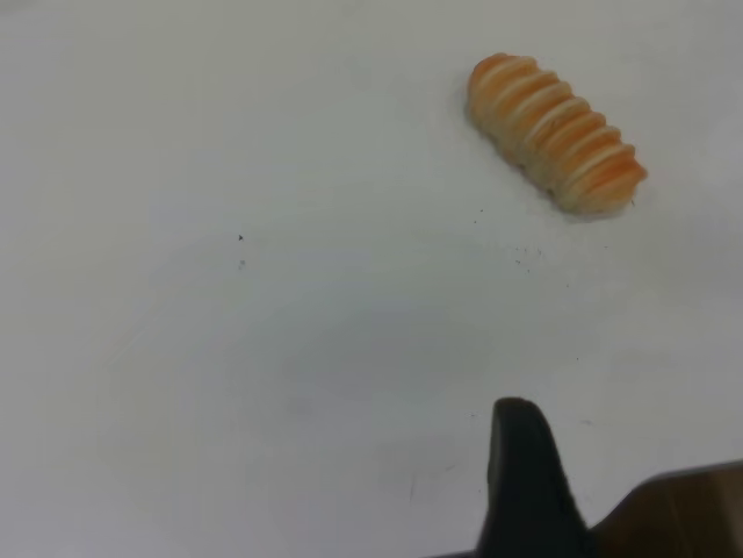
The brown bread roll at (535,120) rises 4.2 centimetres from the table.
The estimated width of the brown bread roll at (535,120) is 5.9 centimetres.
